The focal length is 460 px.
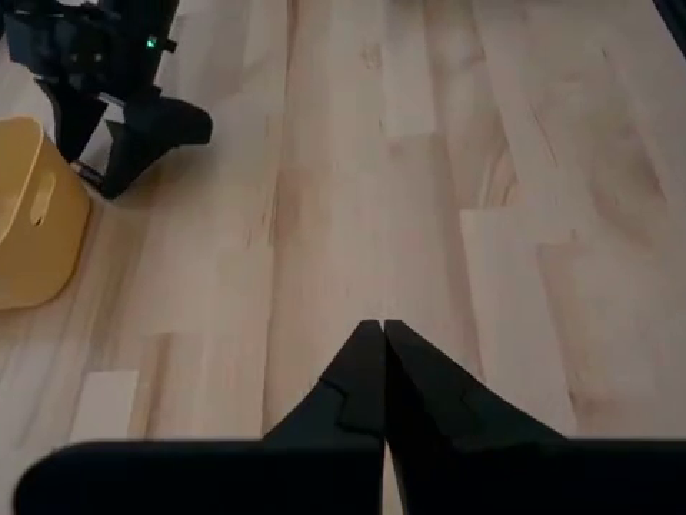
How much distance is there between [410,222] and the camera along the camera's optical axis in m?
0.342

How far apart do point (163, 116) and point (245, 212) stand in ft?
0.306

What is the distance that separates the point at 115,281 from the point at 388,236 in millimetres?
216

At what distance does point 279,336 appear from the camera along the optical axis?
1.030 feet

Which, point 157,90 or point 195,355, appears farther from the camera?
point 157,90

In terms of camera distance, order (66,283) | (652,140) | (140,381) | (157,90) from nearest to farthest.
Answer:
(140,381), (652,140), (66,283), (157,90)

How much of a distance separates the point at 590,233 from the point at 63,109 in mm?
432

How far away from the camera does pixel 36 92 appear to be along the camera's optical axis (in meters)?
0.507

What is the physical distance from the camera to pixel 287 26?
48.6cm

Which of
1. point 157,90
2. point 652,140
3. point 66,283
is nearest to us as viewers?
point 652,140

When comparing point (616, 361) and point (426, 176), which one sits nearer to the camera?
point (616, 361)

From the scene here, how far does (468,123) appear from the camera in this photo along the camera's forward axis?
14.92 inches

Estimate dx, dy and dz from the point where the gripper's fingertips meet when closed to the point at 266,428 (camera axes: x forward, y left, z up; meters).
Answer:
(0.176, 0.056, -0.086)

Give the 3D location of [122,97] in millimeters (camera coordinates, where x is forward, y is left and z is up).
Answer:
(368, 177, 128)

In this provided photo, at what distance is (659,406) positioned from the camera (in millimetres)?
255

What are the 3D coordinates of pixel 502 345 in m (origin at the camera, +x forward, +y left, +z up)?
(0.286, -0.098, -0.054)

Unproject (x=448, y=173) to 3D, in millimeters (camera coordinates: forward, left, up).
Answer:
(357, -80, 64)

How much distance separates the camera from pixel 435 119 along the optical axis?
15.23 inches

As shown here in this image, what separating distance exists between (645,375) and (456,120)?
0.751 ft

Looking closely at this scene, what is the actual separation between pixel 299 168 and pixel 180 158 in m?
0.115

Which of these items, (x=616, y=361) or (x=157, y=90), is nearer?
(x=616, y=361)

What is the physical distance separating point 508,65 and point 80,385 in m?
0.425

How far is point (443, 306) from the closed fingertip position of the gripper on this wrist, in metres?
0.204

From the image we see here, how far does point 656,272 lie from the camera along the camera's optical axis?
11.52 inches

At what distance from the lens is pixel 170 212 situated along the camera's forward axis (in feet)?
1.267

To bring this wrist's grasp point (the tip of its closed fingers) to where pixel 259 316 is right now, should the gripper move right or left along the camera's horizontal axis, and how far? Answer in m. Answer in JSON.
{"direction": "left", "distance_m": 0.067}

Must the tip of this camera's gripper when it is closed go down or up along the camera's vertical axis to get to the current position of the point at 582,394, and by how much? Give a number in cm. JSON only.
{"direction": "down", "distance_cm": 5.8}
